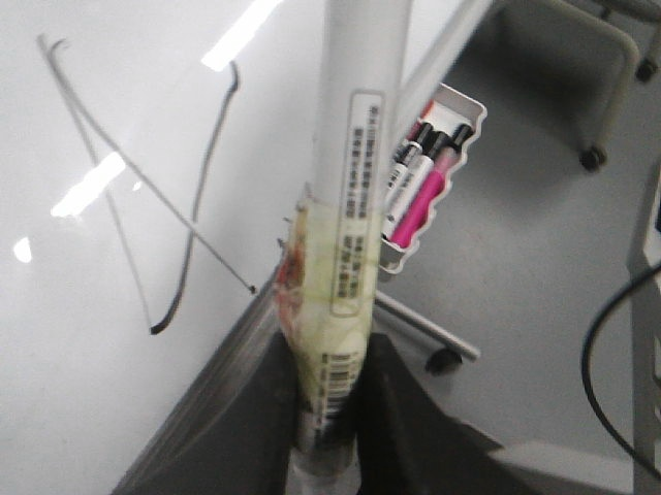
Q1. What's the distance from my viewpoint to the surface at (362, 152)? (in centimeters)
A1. Estimated at 7.8 centimeters.

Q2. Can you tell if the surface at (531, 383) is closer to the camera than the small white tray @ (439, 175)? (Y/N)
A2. N

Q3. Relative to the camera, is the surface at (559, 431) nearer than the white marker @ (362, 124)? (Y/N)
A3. N

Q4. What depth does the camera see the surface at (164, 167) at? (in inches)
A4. It's 7.7 inches away.

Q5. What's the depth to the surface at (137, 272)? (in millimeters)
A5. It's roughly 188 millimeters from the lens.

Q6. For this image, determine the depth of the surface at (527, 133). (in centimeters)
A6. I'd estimate 156.7 centimeters.

